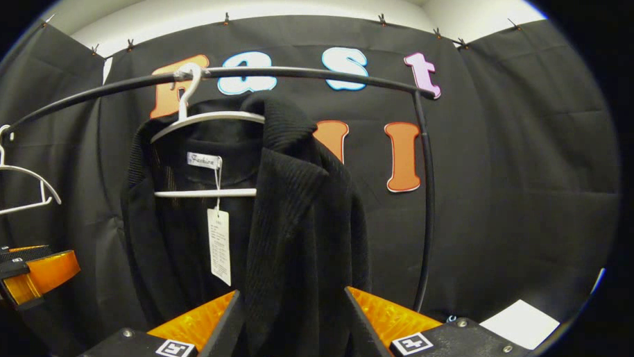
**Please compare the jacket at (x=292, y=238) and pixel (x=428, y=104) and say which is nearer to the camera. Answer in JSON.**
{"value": "jacket at (x=292, y=238)"}

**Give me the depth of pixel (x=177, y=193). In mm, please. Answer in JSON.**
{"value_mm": 236}

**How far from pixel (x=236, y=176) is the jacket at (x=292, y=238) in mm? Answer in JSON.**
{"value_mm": 119}

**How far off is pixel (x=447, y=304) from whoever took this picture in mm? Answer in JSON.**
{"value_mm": 971}

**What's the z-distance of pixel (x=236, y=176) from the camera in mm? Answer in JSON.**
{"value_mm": 232}

